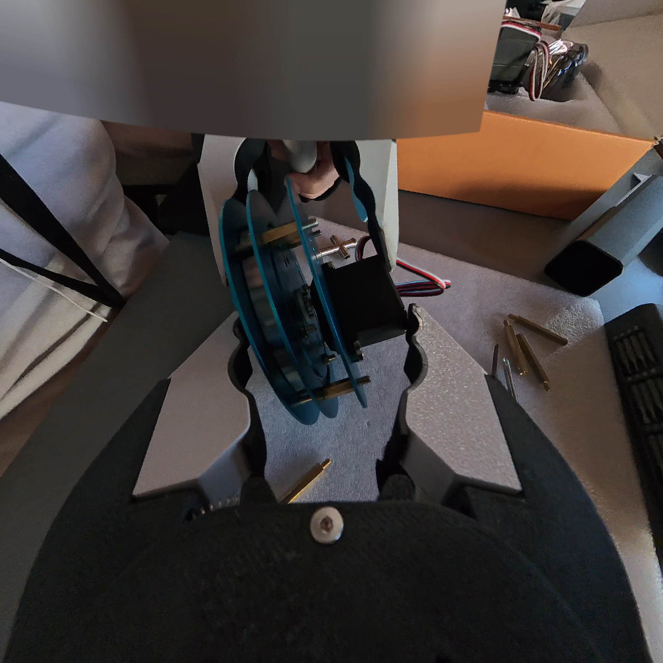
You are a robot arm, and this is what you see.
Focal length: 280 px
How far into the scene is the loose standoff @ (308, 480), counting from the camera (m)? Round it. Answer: 0.16 m
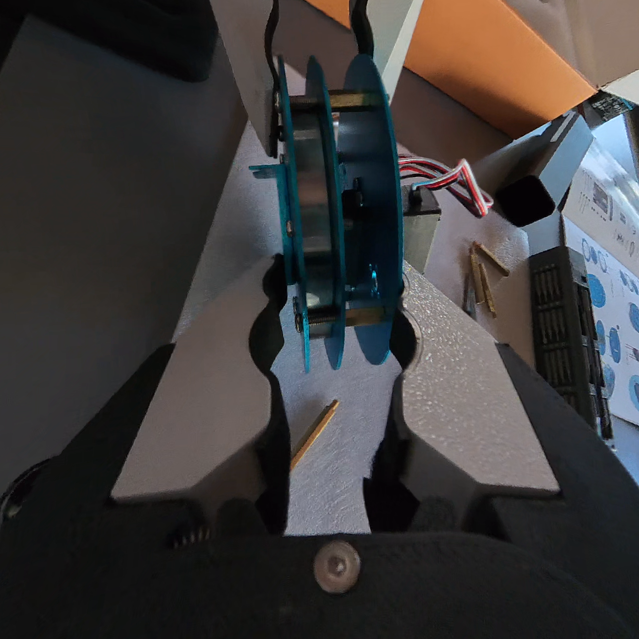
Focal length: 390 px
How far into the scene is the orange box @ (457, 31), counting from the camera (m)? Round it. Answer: 0.29 m
